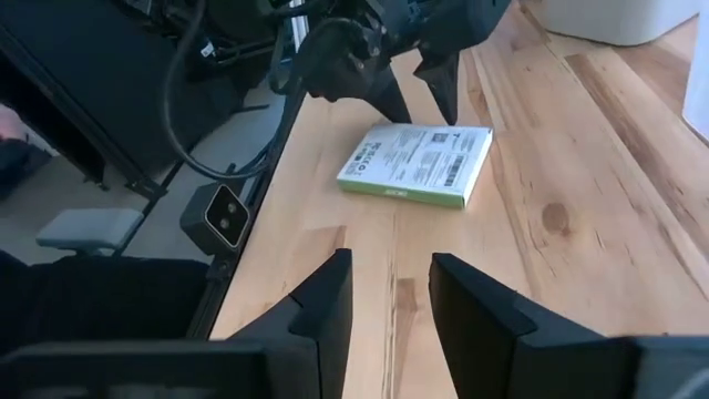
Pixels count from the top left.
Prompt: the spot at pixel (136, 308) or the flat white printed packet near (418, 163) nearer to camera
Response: the flat white printed packet near (418, 163)

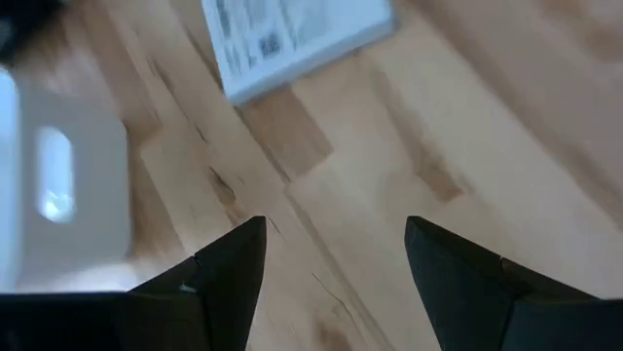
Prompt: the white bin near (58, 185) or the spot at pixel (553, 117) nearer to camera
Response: the spot at pixel (553, 117)

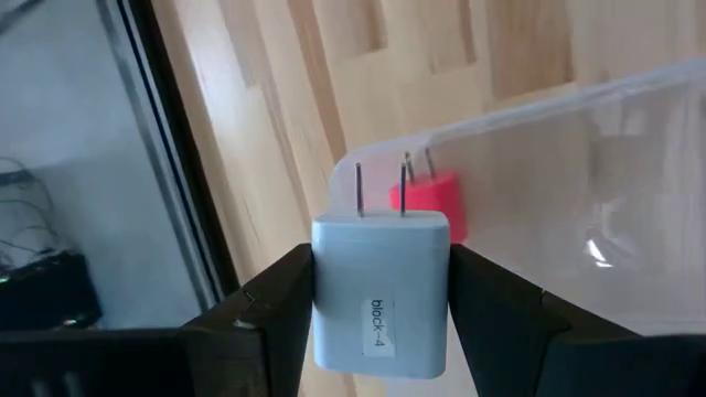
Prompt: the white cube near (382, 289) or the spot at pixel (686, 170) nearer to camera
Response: the white cube near (382, 289)

